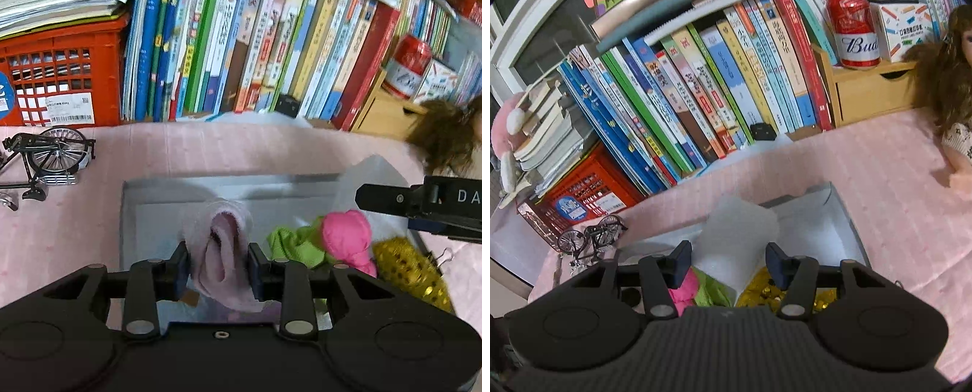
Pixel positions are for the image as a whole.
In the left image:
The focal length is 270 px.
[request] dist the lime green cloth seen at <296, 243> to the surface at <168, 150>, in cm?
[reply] About 18.0cm, straight-line.
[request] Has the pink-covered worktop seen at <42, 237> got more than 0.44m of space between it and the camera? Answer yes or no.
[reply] no
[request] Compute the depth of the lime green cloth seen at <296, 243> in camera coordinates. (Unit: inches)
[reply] Its depth is about 7.2in.
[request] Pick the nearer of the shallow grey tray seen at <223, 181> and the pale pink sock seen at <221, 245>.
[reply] The pale pink sock is in front.
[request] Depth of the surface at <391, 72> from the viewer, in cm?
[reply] Close to 36.7cm.
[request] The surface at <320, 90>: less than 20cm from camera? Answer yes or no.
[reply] no
